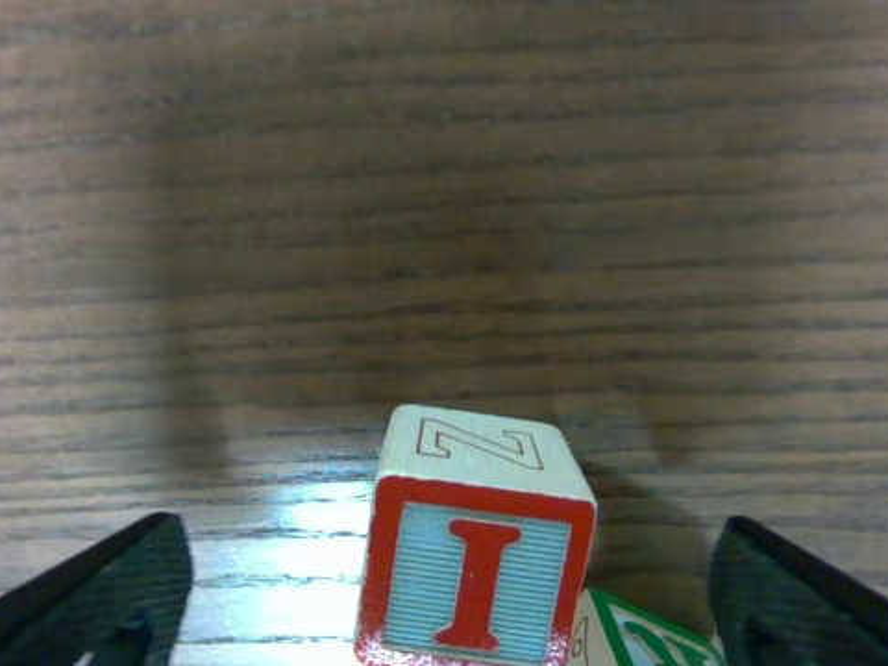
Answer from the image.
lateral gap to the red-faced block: right: 0.6 centimeters
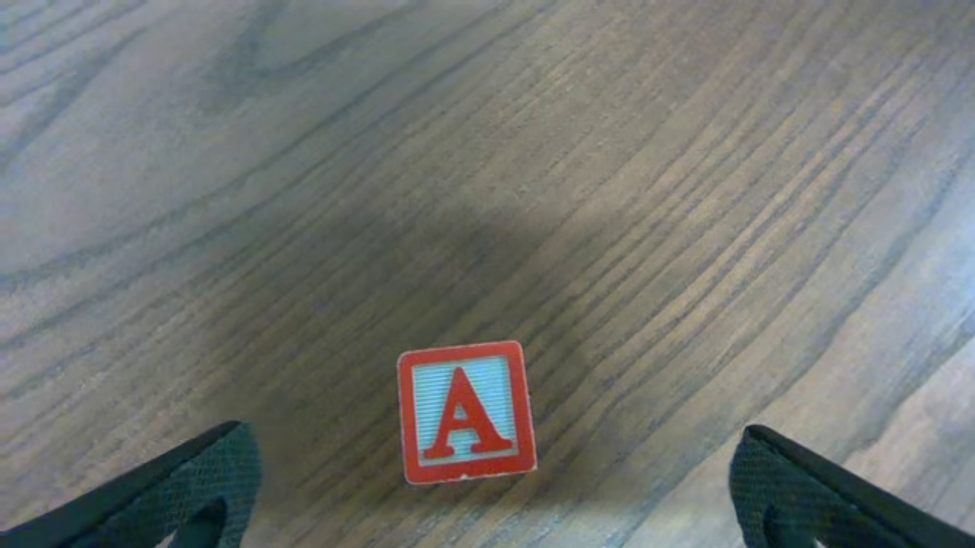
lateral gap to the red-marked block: left: 0.5 centimeters
